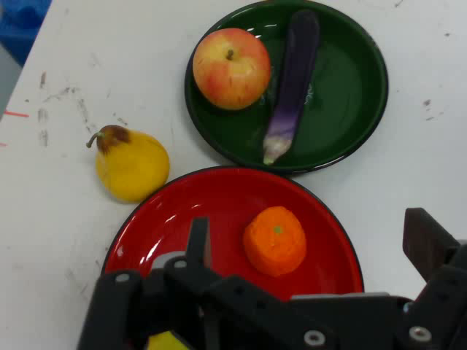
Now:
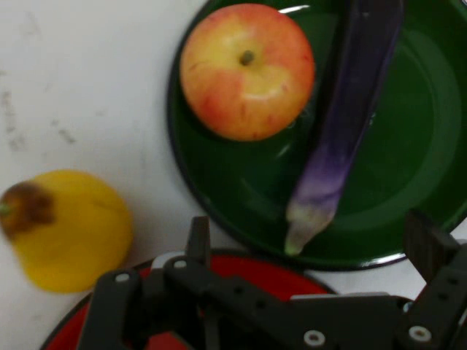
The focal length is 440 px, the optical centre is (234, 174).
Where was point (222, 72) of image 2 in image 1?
[217, 63]
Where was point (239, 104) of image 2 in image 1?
[228, 79]
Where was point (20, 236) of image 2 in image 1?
[112, 150]
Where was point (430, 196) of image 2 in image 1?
[347, 131]
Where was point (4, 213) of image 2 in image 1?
[102, 137]
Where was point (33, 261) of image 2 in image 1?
[117, 168]
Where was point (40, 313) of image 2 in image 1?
[111, 225]
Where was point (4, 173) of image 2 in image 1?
[83, 146]
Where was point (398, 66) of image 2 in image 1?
[322, 64]
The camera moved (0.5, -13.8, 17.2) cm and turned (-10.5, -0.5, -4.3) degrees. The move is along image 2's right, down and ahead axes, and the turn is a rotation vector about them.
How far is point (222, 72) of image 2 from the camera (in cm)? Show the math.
In image 1: (217, 63)
Lens distortion: small
Without the rotation = (217, 63) rotated by (10.5, 0.5, 4.3) degrees = (232, -29)
Parallax in y = -29 − 72 = -101 px
Pixels from centre = -29 − 174 = -203 px
Depth = (focal length × move down − pixels from centre × move ahead) / parallax = (440 × (-13.8) − (-203) × 17.2) / (-101) = (-6072 − (-3491.6)) / (-101) = -2580.4 / (-101) = 25.5 cm
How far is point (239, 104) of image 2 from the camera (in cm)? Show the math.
In image 1: (228, 79)
Lens distortion: small
Without the rotation = (228, 79) rotated by (10.5, 0.5, 4.3) degrees = (242, -10)
Parallax in y = -10 − 104 = -114 px
Pixels from centre = -10 − 174 = -184 px
Depth = (focal length × move down − pixels from centre × move ahead) / parallax = (440 × (-13.8) − (-184) × 17.2) / (-114) = (-6072 − (-3164.8)) / (-114) = -2907.2 / (-114) = 25.5 cm
